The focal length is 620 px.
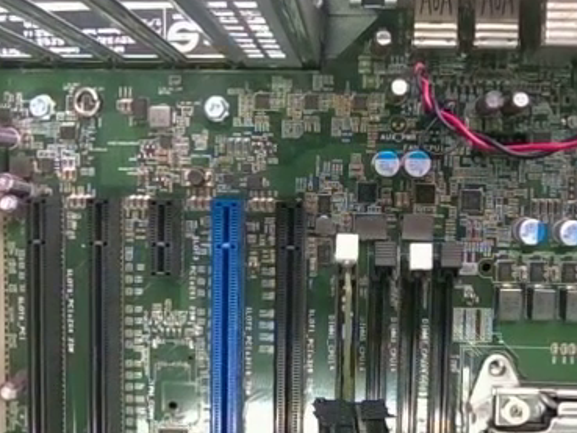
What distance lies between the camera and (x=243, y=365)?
0.670 ft

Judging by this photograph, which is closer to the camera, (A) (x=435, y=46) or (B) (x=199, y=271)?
(A) (x=435, y=46)

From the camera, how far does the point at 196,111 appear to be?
205mm

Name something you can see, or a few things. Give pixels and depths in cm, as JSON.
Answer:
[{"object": "green motherboard", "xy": [296, 252], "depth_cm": 19.8}]

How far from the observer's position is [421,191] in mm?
196

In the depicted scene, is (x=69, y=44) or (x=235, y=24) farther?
(x=69, y=44)

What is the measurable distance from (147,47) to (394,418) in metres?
0.139

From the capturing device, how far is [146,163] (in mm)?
207

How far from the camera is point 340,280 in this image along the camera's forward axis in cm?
19.9

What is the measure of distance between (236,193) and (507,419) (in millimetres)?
114

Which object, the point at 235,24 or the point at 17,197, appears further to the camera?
the point at 17,197

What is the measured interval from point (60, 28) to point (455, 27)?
110 mm

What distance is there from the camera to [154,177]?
8.16 inches

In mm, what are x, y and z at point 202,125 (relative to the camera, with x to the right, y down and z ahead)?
(-28, -30, 205)

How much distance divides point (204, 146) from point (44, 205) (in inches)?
2.14

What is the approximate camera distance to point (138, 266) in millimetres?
209

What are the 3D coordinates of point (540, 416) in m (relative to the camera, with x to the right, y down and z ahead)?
(0.081, 0.064, 0.191)

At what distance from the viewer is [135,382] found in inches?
8.27
